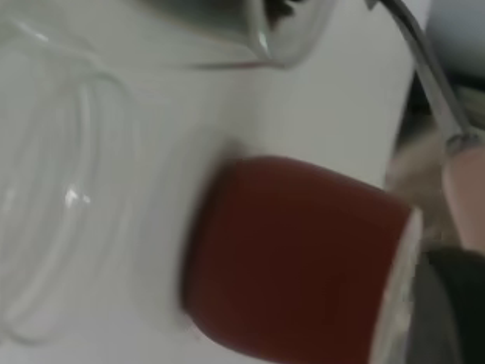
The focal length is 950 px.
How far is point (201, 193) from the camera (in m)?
0.43
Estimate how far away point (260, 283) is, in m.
0.40
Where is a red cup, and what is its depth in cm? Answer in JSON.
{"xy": [300, 268], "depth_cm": 39.9}
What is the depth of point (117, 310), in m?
0.38
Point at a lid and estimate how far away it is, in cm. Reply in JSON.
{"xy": [13, 182], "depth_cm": 27.8}
